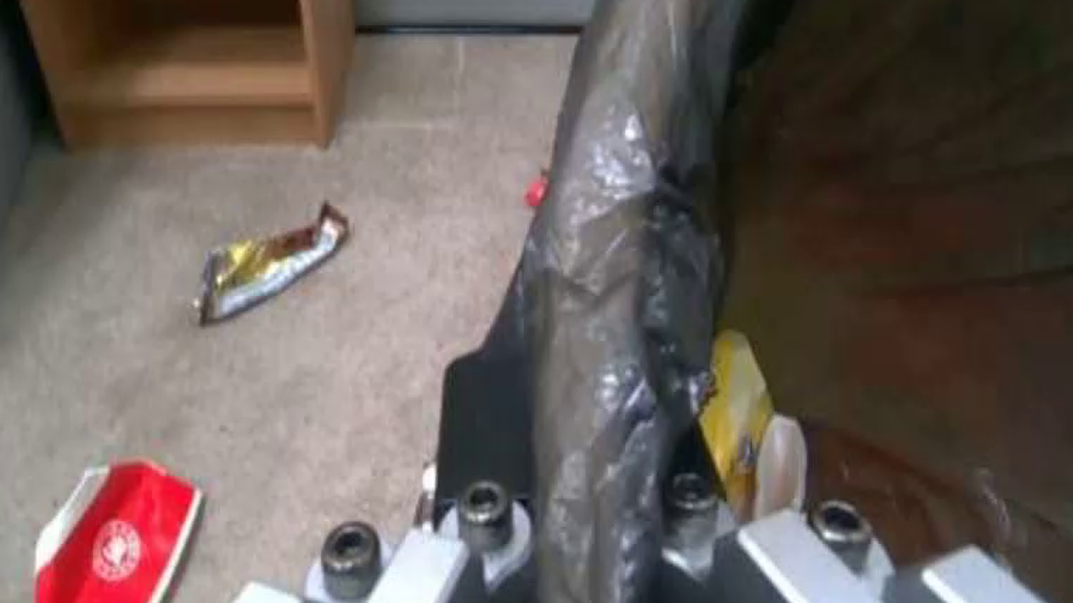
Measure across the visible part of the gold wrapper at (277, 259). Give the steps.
Real size ≈ 18.4 cm
Edges: (201, 291), (348, 231)
Apparent size = √((348 − 201)² + (291 − 231)²) = 159 px
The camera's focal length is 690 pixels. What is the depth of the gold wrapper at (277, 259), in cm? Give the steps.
Distance from the camera = focal length × real size / apparent size = 690 × 18.4 / 159 = 79.8 cm
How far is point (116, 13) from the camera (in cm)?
109.9
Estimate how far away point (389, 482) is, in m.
0.645
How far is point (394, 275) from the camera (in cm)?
83.1
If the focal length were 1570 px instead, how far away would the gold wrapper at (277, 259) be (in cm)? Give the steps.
Distance from the camera = focal length × real size / apparent size = 1570 × 18.4 / 159 = 181.7 cm
